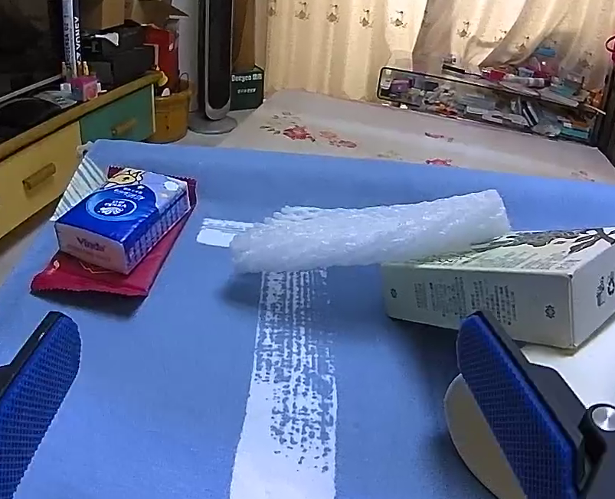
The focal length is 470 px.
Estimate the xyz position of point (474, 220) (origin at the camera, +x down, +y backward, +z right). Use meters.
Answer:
(-0.013, -0.221, 0.082)

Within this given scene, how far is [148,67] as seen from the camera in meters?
1.844

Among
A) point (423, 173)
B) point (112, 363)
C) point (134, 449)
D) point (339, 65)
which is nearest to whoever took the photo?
point (134, 449)

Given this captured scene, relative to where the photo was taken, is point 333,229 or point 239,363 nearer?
point 239,363

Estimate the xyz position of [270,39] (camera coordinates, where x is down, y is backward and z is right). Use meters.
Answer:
(-1.225, -2.555, -0.202)

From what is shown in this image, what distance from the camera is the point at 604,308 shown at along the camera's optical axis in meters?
0.160

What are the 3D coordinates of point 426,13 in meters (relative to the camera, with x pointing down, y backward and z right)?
(-1.306, -2.362, 0.701)

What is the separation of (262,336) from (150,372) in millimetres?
57

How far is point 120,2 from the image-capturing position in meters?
1.626

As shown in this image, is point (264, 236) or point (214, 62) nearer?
point (264, 236)

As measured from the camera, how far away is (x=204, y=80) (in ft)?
7.162

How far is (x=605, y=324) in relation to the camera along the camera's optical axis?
0.168 metres

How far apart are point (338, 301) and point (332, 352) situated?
3.8 centimetres

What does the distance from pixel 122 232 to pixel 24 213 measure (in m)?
1.356

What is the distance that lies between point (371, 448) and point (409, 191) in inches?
8.07

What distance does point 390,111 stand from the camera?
2248 mm

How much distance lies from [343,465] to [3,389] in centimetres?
13.6

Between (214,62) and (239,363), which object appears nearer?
(239,363)

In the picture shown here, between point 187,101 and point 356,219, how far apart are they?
2.078 metres

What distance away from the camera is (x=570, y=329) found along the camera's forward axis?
0.151 metres

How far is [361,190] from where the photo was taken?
1.098 feet

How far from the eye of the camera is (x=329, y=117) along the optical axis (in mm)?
2094

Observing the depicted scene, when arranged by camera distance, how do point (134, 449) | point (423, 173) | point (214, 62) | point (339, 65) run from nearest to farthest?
point (134, 449) < point (423, 173) < point (214, 62) < point (339, 65)
